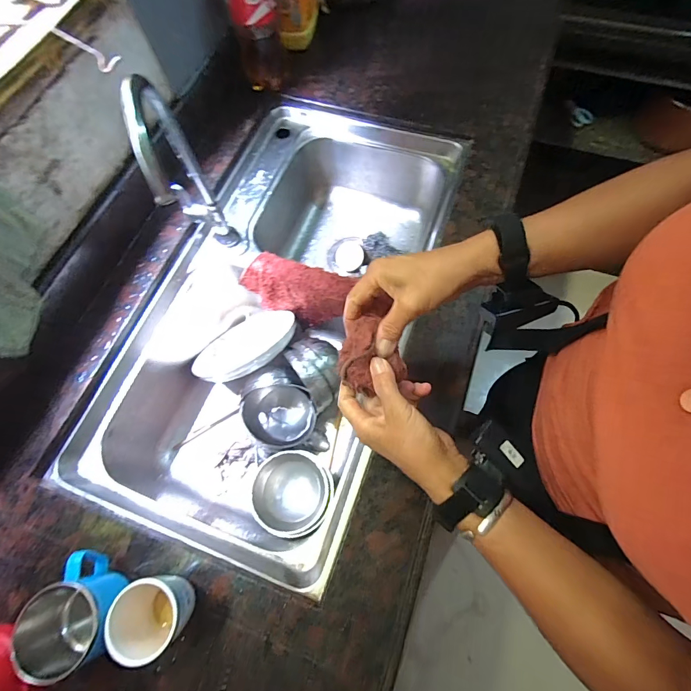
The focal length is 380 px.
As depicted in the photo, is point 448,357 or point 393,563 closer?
point 393,563

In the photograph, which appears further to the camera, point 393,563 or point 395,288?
point 393,563

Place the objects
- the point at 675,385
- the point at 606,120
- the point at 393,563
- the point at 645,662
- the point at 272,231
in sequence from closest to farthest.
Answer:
the point at 675,385
the point at 645,662
the point at 393,563
the point at 272,231
the point at 606,120

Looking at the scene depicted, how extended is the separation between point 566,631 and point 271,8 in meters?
0.898

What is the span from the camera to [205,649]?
0.427 meters

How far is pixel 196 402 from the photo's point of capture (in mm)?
773

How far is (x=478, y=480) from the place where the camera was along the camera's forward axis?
33.7 centimetres

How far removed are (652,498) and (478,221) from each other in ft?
1.711

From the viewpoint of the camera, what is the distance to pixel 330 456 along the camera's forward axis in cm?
70.5

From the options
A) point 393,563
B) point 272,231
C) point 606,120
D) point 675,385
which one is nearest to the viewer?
point 675,385

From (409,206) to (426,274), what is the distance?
21.88 inches

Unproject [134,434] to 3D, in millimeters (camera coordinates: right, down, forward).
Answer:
(-376, 159, 670)

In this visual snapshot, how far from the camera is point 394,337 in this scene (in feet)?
1.242

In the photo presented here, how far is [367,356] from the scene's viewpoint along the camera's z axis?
15.03 inches

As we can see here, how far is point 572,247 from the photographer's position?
33.6cm

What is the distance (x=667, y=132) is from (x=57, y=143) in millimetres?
1458

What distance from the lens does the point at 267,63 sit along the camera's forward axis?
72.9 centimetres

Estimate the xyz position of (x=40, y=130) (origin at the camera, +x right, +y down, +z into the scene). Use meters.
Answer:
(-0.378, -0.266, 0.466)

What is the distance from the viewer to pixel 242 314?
2.570 ft

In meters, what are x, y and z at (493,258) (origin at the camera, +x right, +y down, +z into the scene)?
(0.137, -0.081, 0.349)

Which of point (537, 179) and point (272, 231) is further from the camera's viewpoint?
point (537, 179)

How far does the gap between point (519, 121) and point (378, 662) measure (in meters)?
0.880

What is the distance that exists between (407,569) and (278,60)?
35.26 inches
